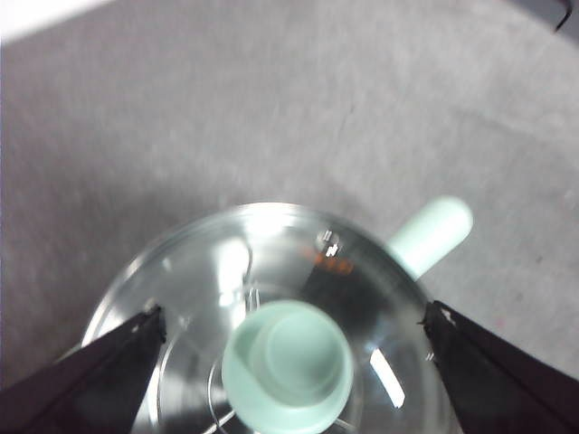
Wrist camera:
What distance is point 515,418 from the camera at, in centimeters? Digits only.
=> 8.0
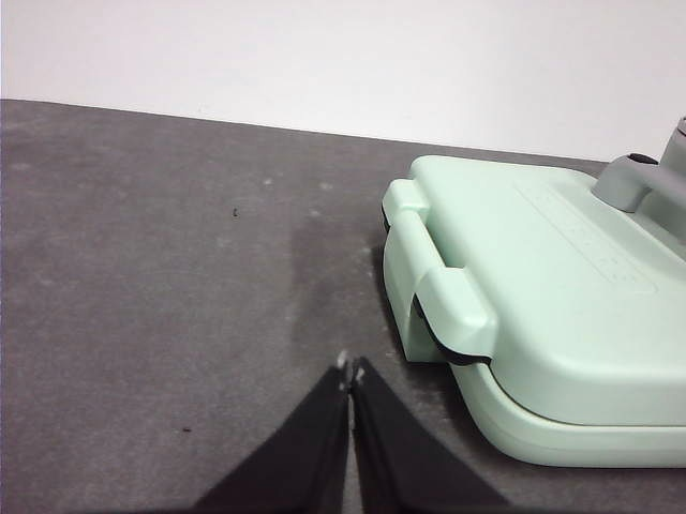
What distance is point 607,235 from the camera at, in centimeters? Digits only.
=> 31.1
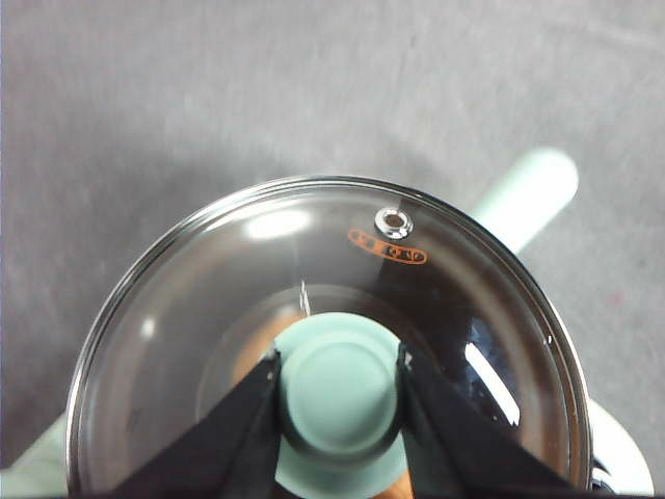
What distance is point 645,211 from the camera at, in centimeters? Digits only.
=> 36.0
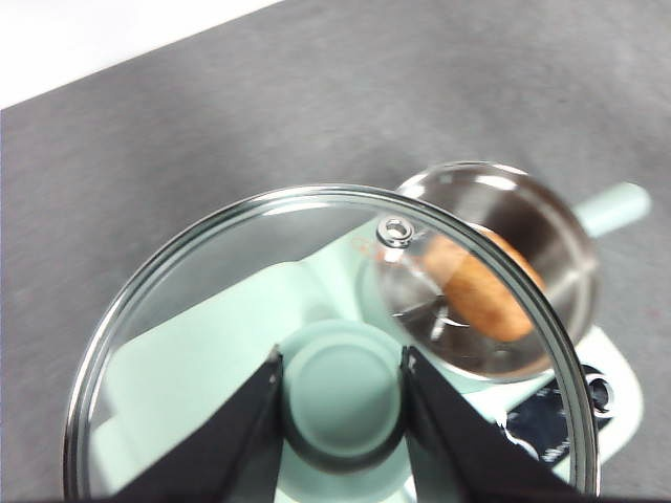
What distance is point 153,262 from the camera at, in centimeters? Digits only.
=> 15.9
